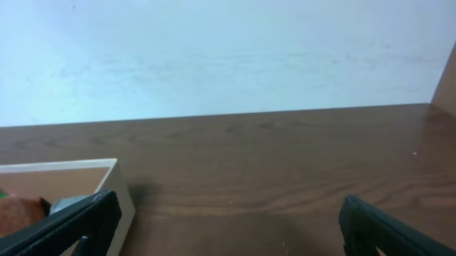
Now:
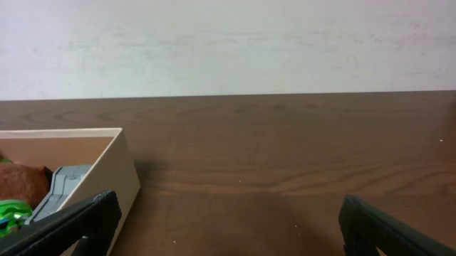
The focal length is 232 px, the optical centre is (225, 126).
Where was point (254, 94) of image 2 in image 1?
[242, 112]
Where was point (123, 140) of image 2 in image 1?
[118, 169]
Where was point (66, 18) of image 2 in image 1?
[58, 47]
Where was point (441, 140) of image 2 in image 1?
[414, 153]
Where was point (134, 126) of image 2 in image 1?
[127, 150]
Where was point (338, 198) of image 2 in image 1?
[322, 214]
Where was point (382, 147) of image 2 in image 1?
[362, 162]
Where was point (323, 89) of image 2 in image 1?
[306, 106]
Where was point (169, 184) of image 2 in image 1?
[163, 208]
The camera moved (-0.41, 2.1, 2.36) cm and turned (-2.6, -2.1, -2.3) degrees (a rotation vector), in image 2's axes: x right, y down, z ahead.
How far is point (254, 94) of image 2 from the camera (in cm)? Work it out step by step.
Same point in image 1: (242, 112)
Lens distortion: small
Without the rotation = (242, 112) rotated by (2.6, 2.1, 2.3) degrees = (251, 102)
Parallax in y = 102 - 94 = 8 px, too small to triangulate
Estimated depth: about 60.8 cm
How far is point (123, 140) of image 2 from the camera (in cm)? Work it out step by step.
Same point in image 1: (118, 169)
Lens distortion: small
Without the rotation = (118, 169) rotated by (2.6, 2.1, 2.3) degrees = (127, 154)
Parallax in y = 154 - 140 = 14 px
Pixels from centre = 154 - 126 = 28 px
Depth = (focal length * move down - pixels from centre * move ahead) / parallax = (232 * 2.1 - 28 * 2.36) / 14 = (487.2 - 66.08) / 14 = 421.12 / 14 = 30.1 cm
